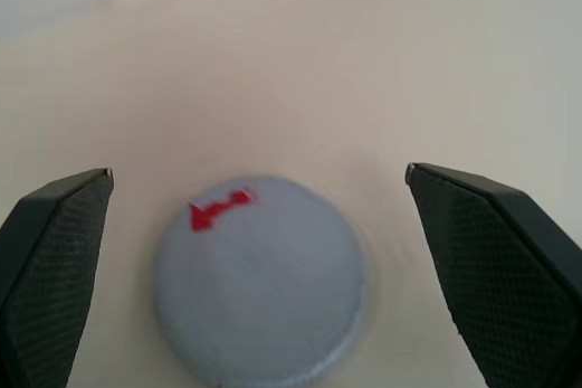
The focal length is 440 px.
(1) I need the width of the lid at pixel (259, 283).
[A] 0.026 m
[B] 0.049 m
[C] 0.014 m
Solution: [B]
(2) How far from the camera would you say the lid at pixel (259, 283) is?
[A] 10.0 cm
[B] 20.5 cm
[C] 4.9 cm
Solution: [A]
